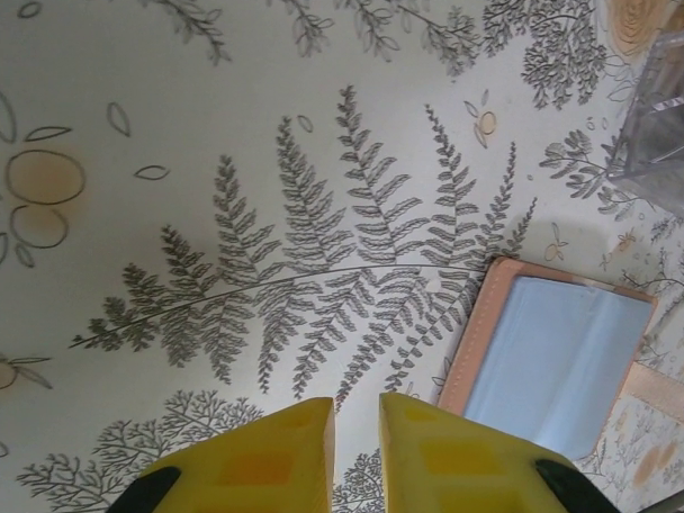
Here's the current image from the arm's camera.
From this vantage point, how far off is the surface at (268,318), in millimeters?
124 millimeters.
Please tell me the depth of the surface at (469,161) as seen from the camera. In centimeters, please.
14.6 centimeters.
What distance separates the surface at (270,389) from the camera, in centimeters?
13.1 centimeters.
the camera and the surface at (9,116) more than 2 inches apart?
Yep.
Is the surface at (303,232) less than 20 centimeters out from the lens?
Yep.
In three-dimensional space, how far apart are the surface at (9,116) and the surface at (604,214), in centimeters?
22.2 centimeters.
